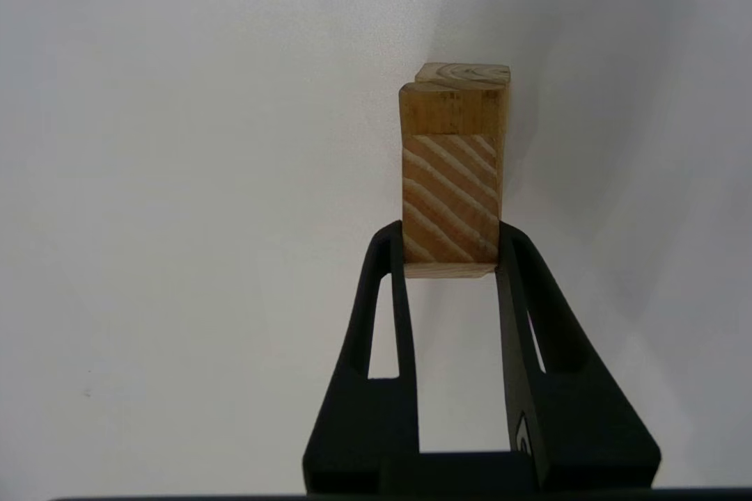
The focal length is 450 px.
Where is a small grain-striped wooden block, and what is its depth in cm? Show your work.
Location: (452, 103)
Endpoints: (402, 170), (502, 170)
Size in pixels = 502 - 402 = 100 px
Real size ≈ 2.5 cm
Distance from the camera = focal length * real size / size in pixels = 450 * 2.5 / 100 = 11.2 cm
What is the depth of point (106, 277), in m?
0.238
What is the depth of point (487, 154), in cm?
11.1
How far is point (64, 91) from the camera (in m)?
0.183
